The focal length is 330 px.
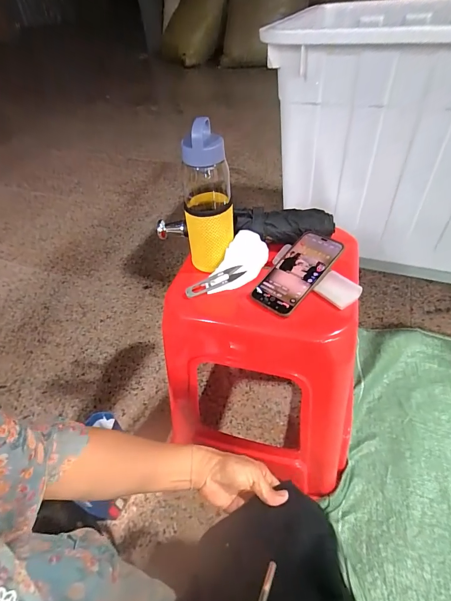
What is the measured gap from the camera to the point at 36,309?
1216 mm

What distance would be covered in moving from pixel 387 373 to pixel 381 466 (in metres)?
0.25

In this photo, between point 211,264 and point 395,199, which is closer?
point 211,264

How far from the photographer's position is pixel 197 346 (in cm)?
54.3

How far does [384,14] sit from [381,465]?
1.25 meters

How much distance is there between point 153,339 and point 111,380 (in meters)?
0.18

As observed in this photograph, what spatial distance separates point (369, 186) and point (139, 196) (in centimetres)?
123.4

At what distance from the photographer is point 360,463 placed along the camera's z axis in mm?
781

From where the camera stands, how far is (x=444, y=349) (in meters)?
0.96

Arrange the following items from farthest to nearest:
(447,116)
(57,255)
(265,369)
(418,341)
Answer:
(57,255)
(418,341)
(447,116)
(265,369)

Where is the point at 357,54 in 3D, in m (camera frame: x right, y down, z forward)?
(0.256, -0.479, 0.647)

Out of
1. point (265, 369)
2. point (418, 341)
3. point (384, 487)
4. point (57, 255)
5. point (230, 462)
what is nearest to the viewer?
point (230, 462)

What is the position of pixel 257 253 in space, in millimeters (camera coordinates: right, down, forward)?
(53, -79, 554)

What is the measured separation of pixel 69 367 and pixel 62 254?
1.942 feet

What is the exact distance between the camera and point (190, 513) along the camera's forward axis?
2.452 feet

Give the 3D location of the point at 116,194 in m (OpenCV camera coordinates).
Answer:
(-0.559, -0.544, 1.706)

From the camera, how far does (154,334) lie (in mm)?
1127

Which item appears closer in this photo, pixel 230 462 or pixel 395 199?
pixel 230 462

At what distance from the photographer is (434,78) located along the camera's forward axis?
62.3 centimetres

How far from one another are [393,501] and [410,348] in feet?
1.37

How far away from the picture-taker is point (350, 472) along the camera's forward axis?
76.3 cm

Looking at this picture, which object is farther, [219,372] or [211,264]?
[219,372]

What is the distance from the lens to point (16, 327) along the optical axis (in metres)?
1.16
